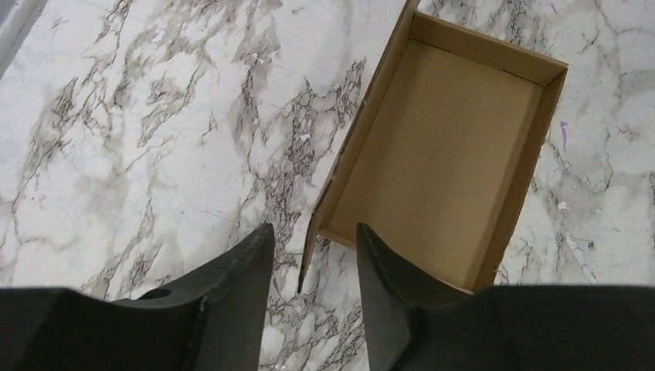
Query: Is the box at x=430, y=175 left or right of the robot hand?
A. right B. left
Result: A
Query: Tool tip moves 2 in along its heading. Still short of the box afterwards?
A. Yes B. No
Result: A
